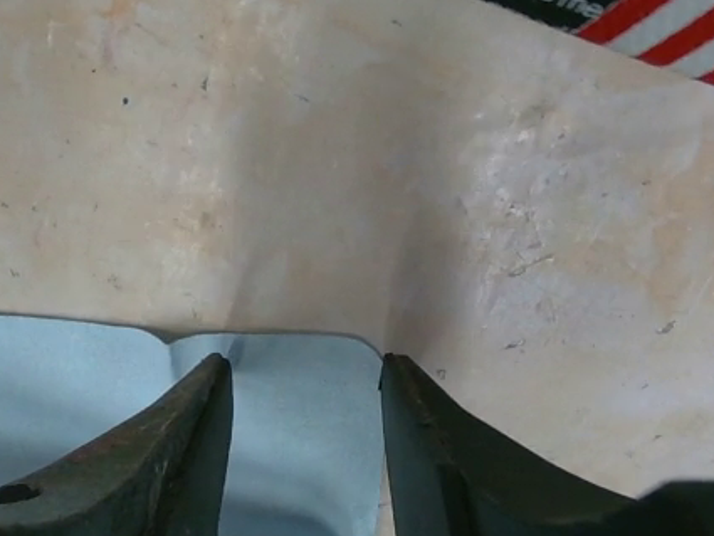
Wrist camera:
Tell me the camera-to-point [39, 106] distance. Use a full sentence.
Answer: Measured from the camera, point [39, 106] is 13.1 centimetres away.
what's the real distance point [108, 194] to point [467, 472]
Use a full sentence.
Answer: The actual distance between point [108, 194] and point [467, 472] is close to 9.6 centimetres.
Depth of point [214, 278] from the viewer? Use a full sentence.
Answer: Measured from the camera, point [214, 278] is 14.4 centimetres away.
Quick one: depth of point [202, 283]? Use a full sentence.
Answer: Looking through the camera, point [202, 283] is about 14.4 centimetres away.
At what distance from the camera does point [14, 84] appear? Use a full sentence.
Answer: Measured from the camera, point [14, 84] is 12.9 centimetres away.
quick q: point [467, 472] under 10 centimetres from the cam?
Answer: Yes.
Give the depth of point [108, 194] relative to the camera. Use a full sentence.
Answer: From the lens, point [108, 194] is about 13.7 centimetres away.
